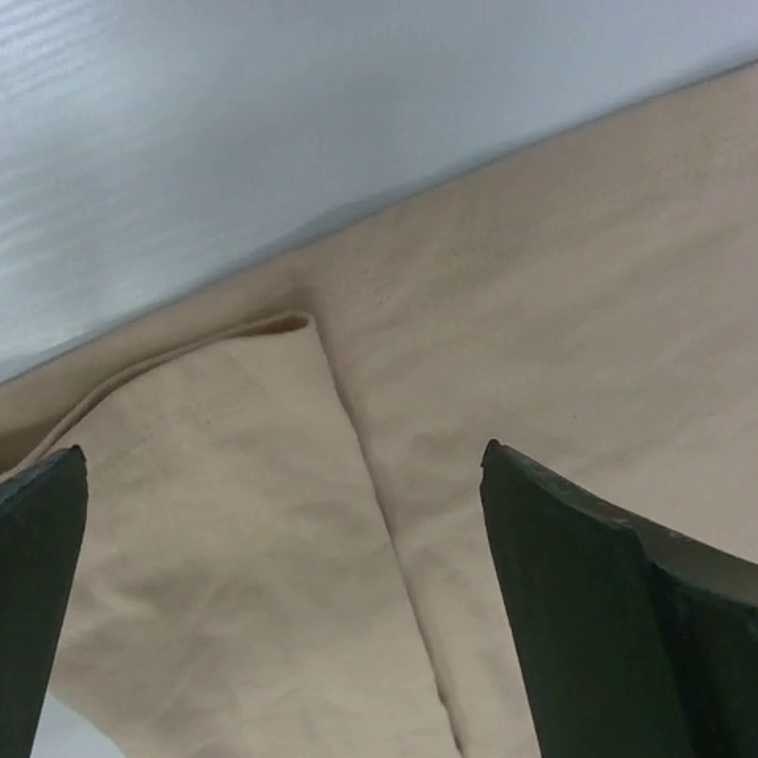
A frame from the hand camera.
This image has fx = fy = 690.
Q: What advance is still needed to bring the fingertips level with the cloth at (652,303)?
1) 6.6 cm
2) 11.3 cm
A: 1
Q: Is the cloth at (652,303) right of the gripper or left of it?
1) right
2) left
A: 1
